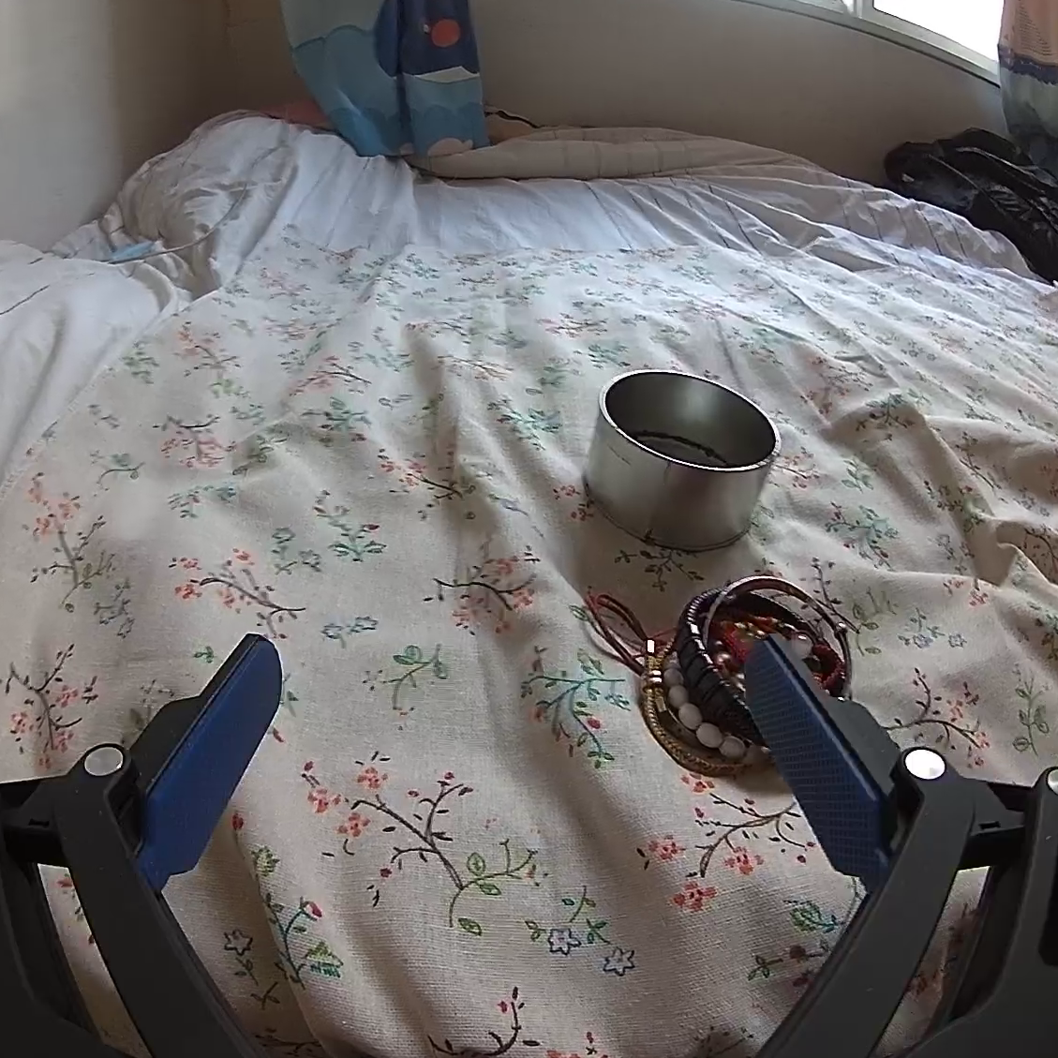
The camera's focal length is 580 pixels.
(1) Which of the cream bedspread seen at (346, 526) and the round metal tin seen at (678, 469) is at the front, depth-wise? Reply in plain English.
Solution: Of the round metal tin seen at (678, 469) and the cream bedspread seen at (346, 526), the one nearer the lens is the round metal tin.
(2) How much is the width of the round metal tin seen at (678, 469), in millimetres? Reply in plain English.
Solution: For the round metal tin seen at (678, 469), the width is 89 millimetres.
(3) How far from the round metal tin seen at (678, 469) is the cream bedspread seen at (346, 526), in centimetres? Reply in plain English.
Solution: The cream bedspread seen at (346, 526) and the round metal tin seen at (678, 469) sit about 17 centimetres from each other.
